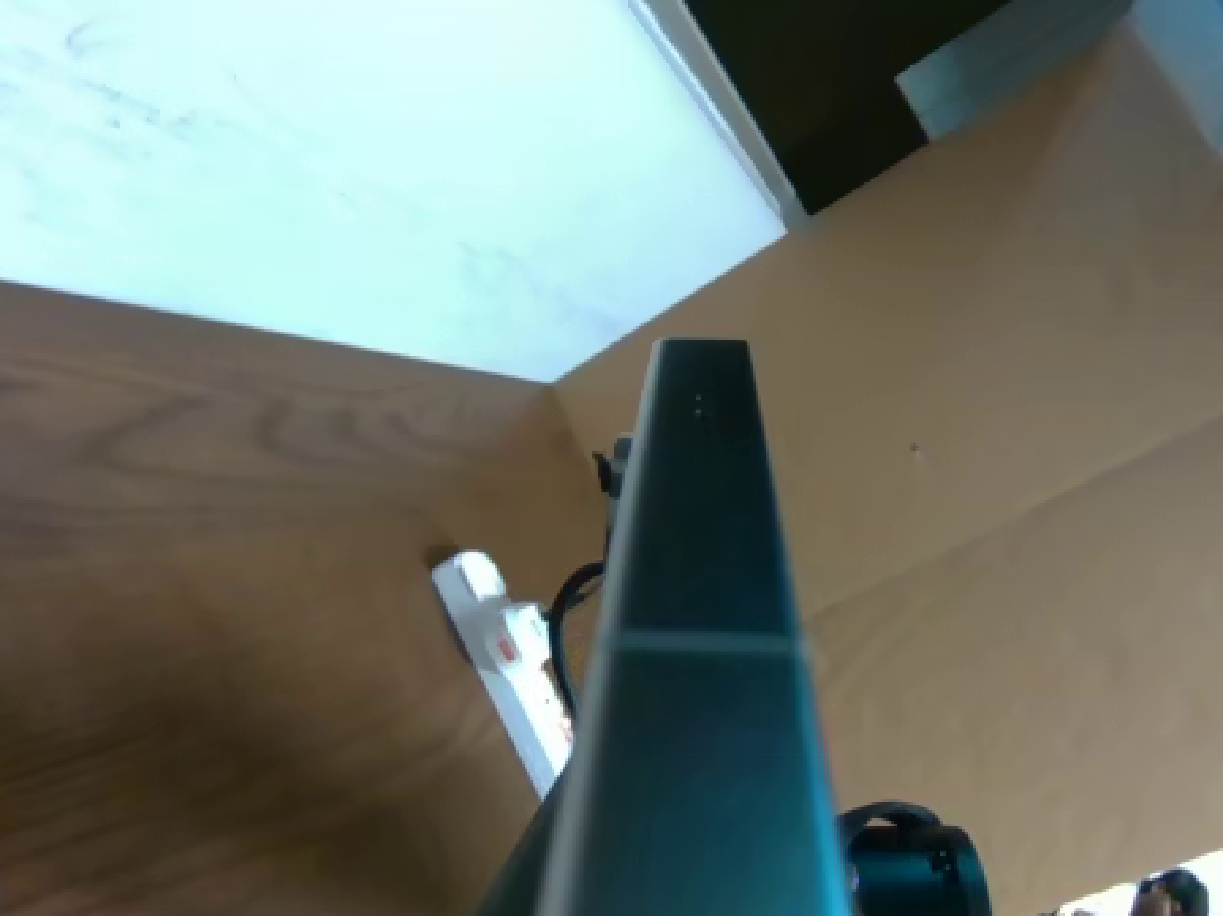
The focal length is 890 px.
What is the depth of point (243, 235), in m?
0.545
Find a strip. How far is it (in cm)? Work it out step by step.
Location: (515, 667)
Edges: (482, 682), (548, 650)
Size in pixels = √((548 - 482)² + (682 - 650)²) = 73 px
True size ≈ 5.8 cm
Distance from the camera = focal length · true size / size in pixels = 890 · 5.8 / 73 = 70.7 cm
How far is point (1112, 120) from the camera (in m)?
0.916
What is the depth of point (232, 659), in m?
0.488
